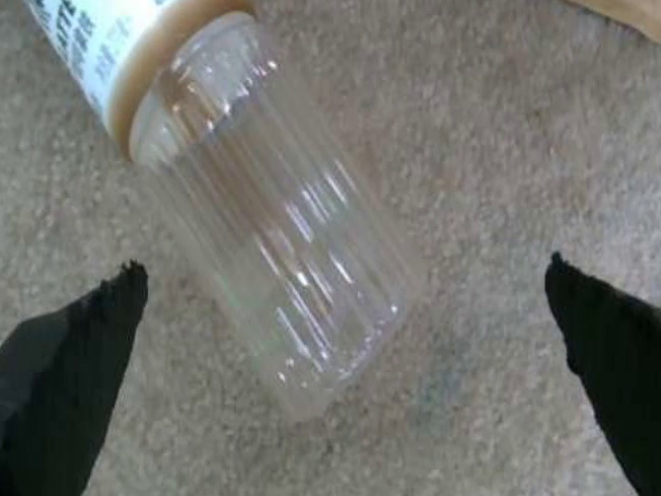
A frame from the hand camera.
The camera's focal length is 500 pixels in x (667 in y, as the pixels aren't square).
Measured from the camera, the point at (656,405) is 0.091 m away.
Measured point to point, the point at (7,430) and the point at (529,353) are 0.168 m apart.
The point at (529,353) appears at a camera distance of 0.185 m.
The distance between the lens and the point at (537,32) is 0.204 m.
